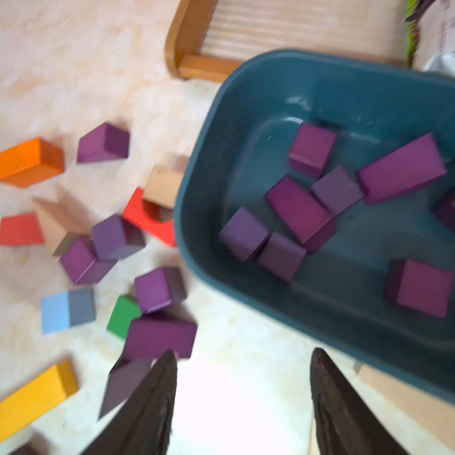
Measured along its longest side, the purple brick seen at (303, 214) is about 6.1cm.
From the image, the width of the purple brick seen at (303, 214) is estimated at 2.9cm.
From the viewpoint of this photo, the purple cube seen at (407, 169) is 18.2cm away.
